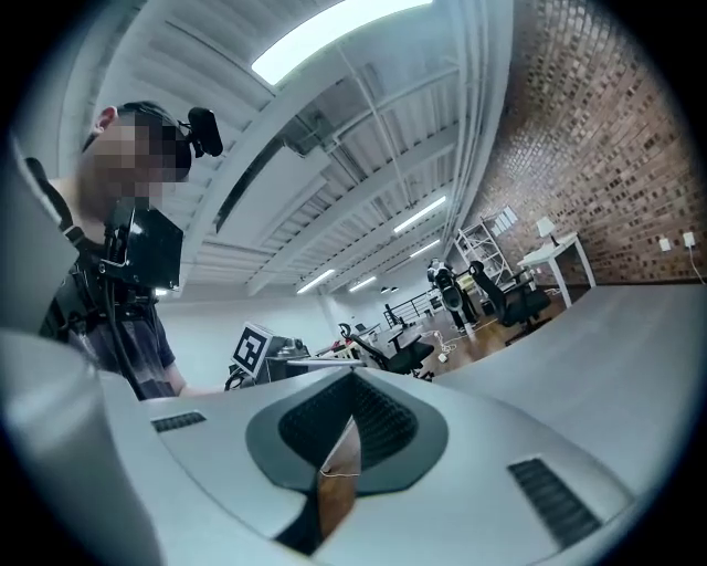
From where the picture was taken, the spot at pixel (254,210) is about 1.66 m away.
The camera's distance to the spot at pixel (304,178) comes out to 1.58 m.
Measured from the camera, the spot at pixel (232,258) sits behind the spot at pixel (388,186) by 0.41 m.
